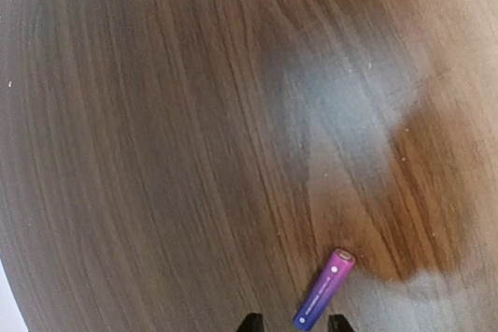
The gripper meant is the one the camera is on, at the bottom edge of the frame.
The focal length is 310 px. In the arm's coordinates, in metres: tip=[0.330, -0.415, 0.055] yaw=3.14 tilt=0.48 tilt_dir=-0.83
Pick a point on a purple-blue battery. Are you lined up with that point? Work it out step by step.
Purple-blue battery: at (341, 262)
Going straight down, the gripper lands at: (324, 281)
Offset right in the image ≈ 0.007 m
Offset up in the image ≈ 0.009 m
Image right, in the arm's axes = (cos(yaw), sin(yaw)) = (cos(3.14), sin(3.14)) = (-1.000, 0.002)
Image up, in the arm's axes = (-sin(yaw), cos(yaw)) = (-0.002, -1.000)
Move = offset right * image right + offset up * image up = 0.007 * (-1.000, 0.002) + 0.009 * (-0.002, -1.000) = (-0.007, -0.009) m
Target = tip + move = (0.330, -0.415) + (-0.007, -0.009) = (0.323, -0.424) m
Length of the move = sqrt((-0.007)^2 + (-0.009)^2) = 0.011 m
Lined up (within 0.02 m)? 0.011 < 0.02, so yes
